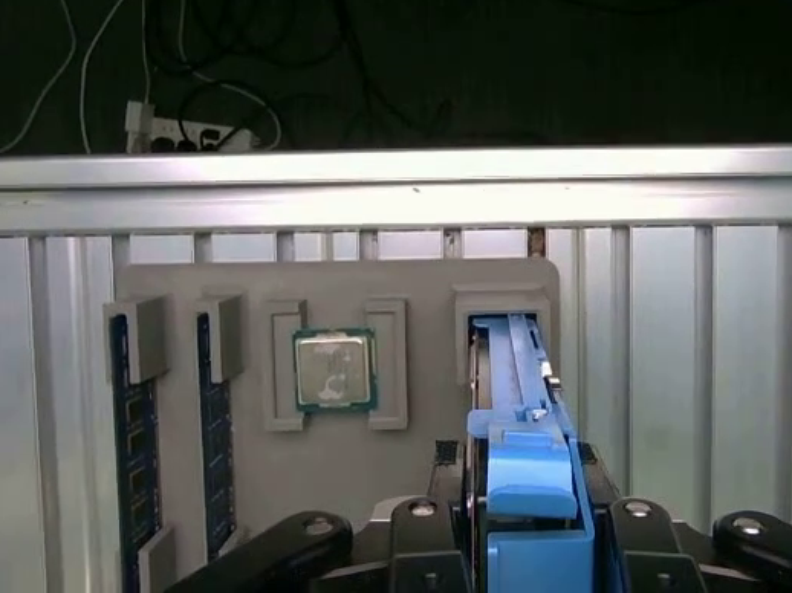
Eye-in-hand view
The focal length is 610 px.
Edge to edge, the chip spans 3.5 cm.
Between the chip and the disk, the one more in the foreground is the disk.
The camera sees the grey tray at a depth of 27.7 cm.
